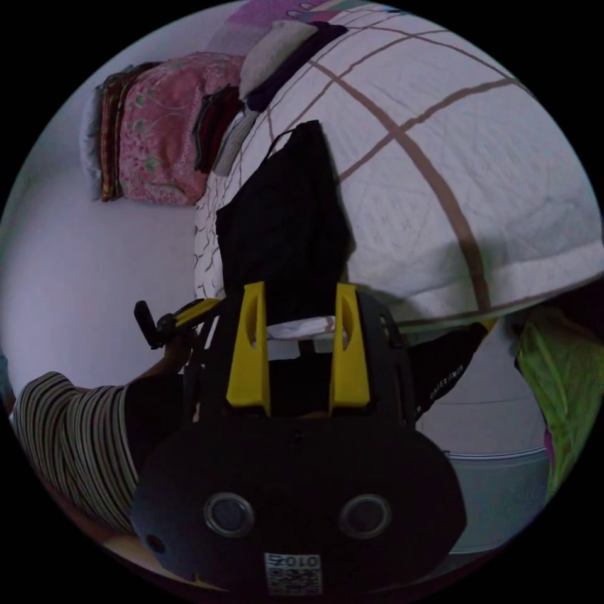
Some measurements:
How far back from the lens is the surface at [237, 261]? 441 millimetres
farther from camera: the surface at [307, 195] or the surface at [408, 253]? the surface at [307, 195]
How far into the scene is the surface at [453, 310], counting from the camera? 164 millimetres
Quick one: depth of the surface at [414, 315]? 205 millimetres
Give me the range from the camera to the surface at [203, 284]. 1163 millimetres
